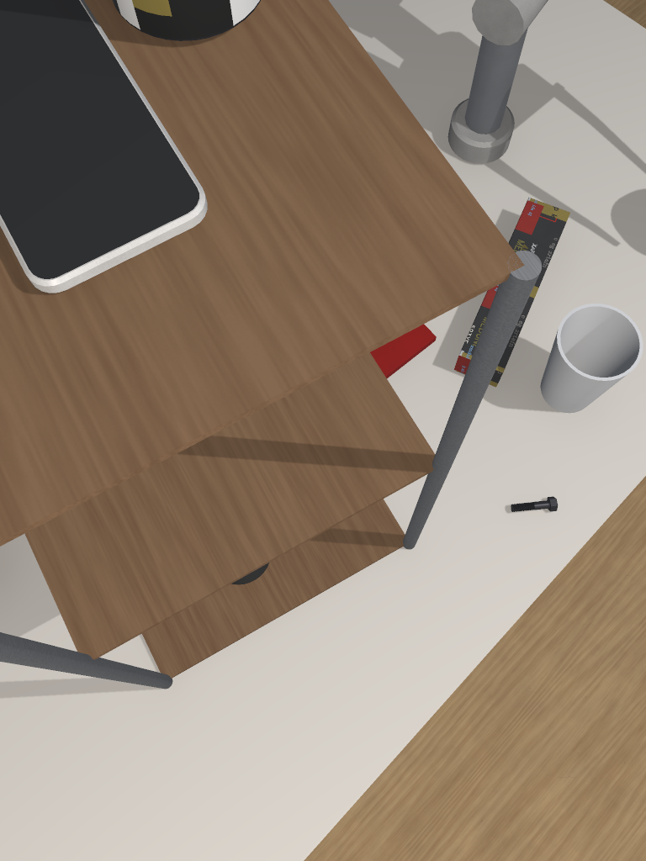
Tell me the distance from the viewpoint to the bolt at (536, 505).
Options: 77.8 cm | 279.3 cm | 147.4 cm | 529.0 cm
77.8 cm
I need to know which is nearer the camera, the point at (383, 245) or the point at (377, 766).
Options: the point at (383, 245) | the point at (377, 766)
the point at (383, 245)
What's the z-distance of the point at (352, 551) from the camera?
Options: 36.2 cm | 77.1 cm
77.1 cm
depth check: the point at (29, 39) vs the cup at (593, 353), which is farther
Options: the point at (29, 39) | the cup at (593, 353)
the cup at (593, 353)
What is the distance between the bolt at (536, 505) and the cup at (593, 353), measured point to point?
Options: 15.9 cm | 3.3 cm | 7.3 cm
15.9 cm
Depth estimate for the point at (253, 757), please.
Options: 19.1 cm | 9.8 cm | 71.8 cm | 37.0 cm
71.8 cm
